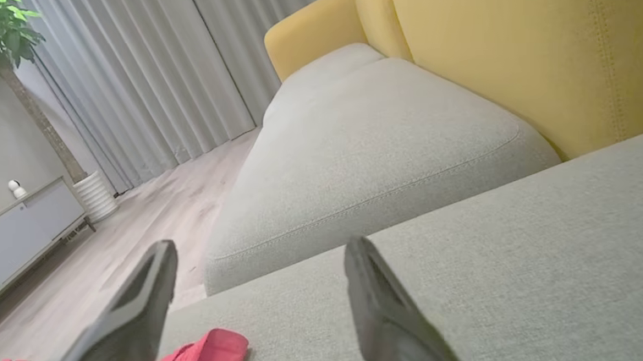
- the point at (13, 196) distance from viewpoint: 281 cm.
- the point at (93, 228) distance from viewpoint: 310 cm.
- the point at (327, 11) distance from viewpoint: 273 cm.
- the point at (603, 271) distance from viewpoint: 27 cm.
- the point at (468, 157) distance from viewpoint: 61 cm.
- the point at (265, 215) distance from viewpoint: 69 cm.
